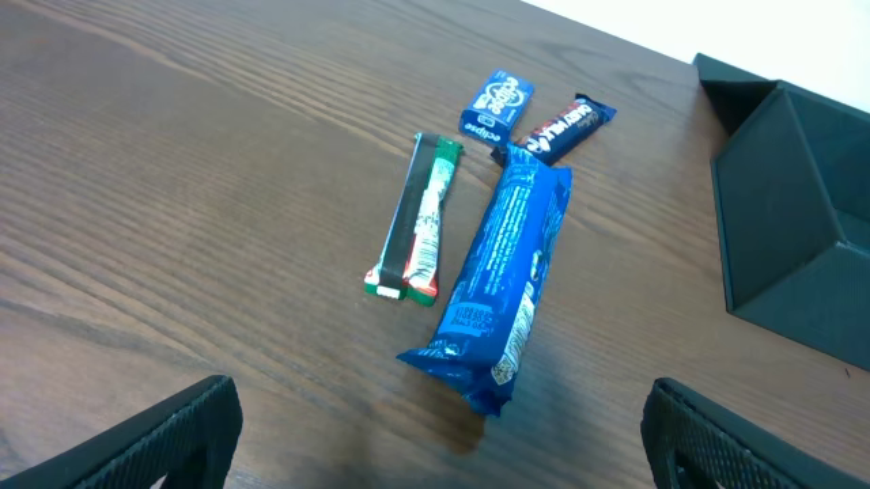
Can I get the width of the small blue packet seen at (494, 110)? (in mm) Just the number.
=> 38
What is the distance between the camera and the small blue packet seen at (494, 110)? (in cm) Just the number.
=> 33.8
